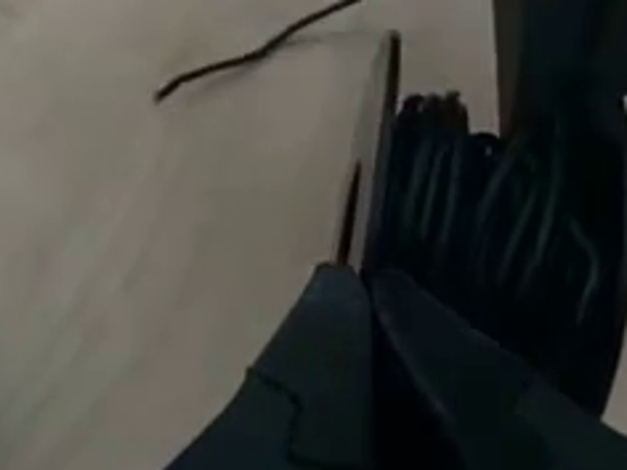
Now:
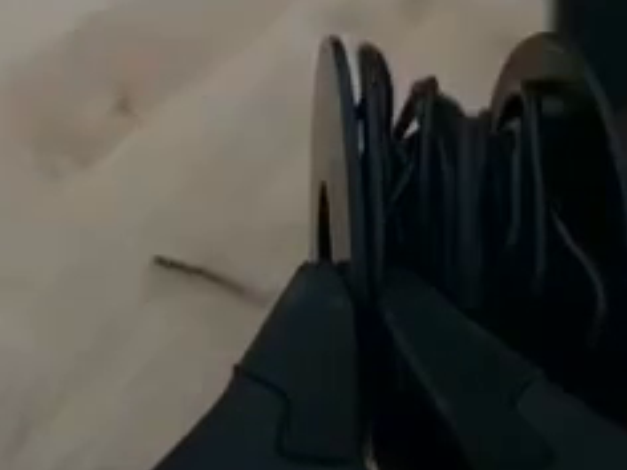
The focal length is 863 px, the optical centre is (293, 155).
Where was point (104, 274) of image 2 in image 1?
[85, 95]
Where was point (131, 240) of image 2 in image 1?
[103, 54]
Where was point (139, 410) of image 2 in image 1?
[155, 215]
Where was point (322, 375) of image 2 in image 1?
on the gripper
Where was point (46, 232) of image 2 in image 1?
[13, 69]
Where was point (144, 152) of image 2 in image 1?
out of view
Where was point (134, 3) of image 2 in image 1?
out of view
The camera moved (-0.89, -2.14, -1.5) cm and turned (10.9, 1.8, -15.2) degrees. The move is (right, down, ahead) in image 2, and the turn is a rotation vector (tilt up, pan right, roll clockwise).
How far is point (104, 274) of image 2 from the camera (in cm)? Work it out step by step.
In image 1: (85, 95)
Lens distortion: small
Corrected for the turn = (85, 95) rotated by (-10.9, -1.8, 15.2) degrees = (58, 201)
Shift in y = 201 − 274 = -73 px
Pixels from centre = 201 − 155 = 46 px
Depth = (focal length × move down − pixels from centre × move ahead) ÷ shift = (863 × (-2.14) − 46 × (-1.5)) ÷ (-73) = (-1846.82 − (-69)) ÷ (-73) = -1777.82 ÷ (-73) = 24.4 cm
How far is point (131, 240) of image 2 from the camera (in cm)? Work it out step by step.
In image 1: (103, 54)
Lens distortion: small
Corrected for the turn = (103, 54) rotated by (-10.9, -1.8, 15.2) degrees = (88, 167)
Shift in y = 167 − 240 = -73 px
Pixels from centre = 167 − 155 = 12 px
Depth = (focal length × move down − pixels from centre × move ahead) ÷ shift = (863 × (-2.14) − 12 × (-1.5)) ÷ (-73) = (-1846.82 − (-18)) ÷ (-73) = -1828.82 ÷ (-73) = 25.1 cm
